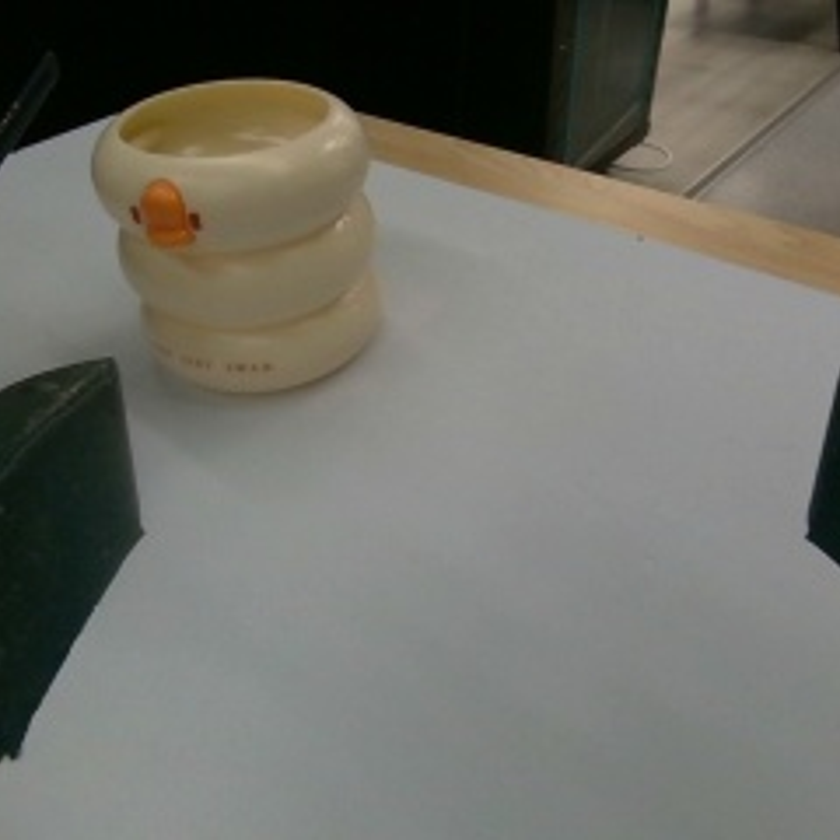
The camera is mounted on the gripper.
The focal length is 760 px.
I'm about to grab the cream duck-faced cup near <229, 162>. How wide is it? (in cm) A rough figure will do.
Around 9 centimeters

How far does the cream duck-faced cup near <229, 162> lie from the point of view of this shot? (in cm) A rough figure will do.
Around 25 centimeters

